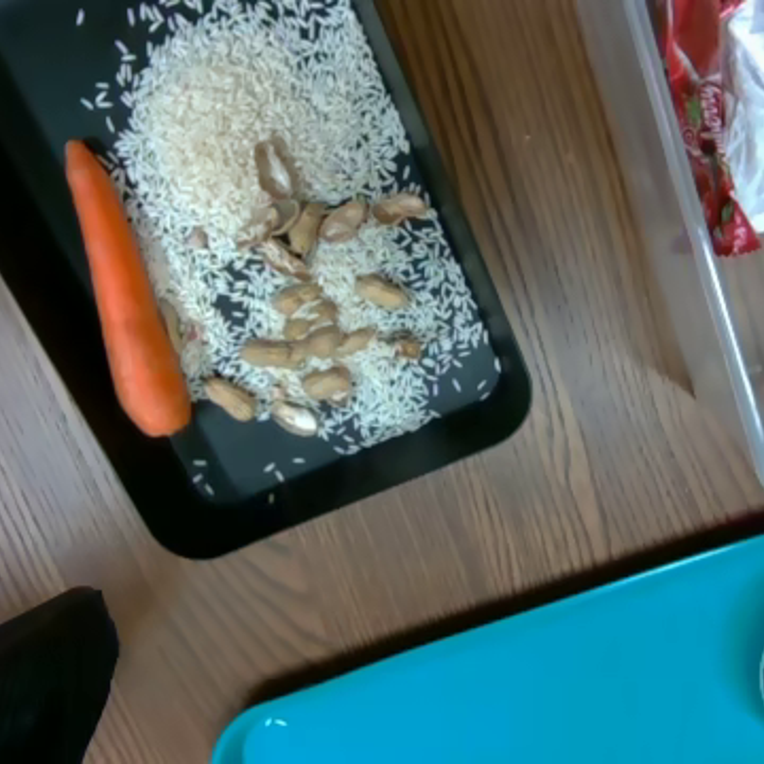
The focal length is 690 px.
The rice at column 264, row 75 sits 29.7cm from the camera.
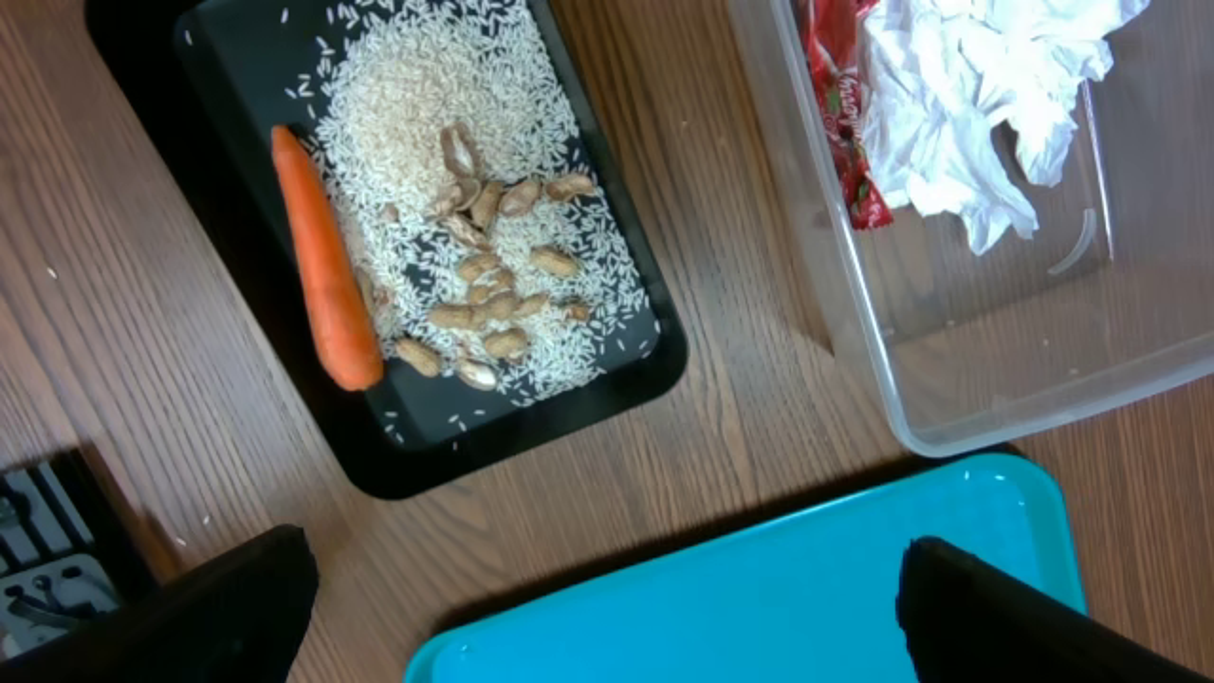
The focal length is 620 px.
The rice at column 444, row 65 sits 29.6cm from the camera.
